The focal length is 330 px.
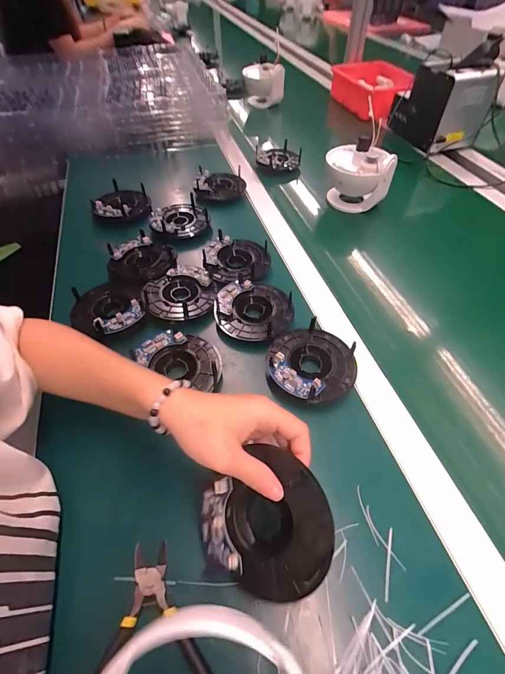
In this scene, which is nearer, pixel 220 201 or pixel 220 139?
pixel 220 201

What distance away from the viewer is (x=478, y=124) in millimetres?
754

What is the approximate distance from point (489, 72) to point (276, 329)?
0.775m

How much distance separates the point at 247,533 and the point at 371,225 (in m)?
0.587

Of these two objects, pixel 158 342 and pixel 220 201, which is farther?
pixel 220 201

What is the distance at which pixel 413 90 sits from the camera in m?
0.781

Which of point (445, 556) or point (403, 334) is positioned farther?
point (403, 334)

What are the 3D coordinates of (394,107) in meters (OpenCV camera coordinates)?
(0.356, -0.577, 0.824)

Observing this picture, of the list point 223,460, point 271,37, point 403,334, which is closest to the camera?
point 223,460

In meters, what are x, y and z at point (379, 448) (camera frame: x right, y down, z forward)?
(0.129, 0.114, 0.334)

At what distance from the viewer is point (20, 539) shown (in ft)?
0.748

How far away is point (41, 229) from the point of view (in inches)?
34.54

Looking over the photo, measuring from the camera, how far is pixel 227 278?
47.1cm

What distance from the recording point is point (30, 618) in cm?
22.3

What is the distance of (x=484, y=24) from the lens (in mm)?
1486

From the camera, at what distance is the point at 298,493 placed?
0.232 meters

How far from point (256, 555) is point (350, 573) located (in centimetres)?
9.4

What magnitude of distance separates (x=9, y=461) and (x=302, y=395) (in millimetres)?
258

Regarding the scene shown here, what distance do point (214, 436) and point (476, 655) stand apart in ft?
0.819

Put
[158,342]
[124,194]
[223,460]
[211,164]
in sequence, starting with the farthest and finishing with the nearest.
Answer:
1. [211,164]
2. [124,194]
3. [158,342]
4. [223,460]

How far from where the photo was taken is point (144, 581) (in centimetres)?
26.0

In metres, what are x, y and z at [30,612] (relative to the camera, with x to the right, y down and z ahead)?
(-0.151, 0.188, 0.224)

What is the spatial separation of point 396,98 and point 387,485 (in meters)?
0.933
